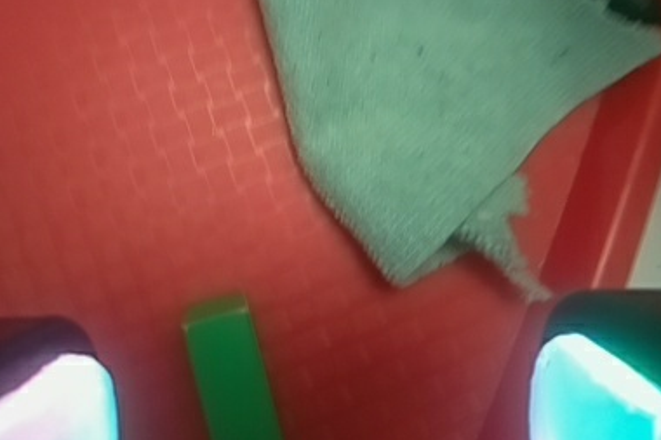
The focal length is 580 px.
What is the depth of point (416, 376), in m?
0.155
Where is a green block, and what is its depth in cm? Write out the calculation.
Pixel: (244, 425)
Edges: (208, 436), (277, 418)
Apparent span = √((277 − 208)² + (436 − 418)²) = 71 px
Physical span ≈ 1.5 cm
Depth = focal length × physical span / apparent span = 580 × 1.5 / 71 = 12.3 cm
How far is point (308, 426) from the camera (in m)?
0.149
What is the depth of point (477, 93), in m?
0.159
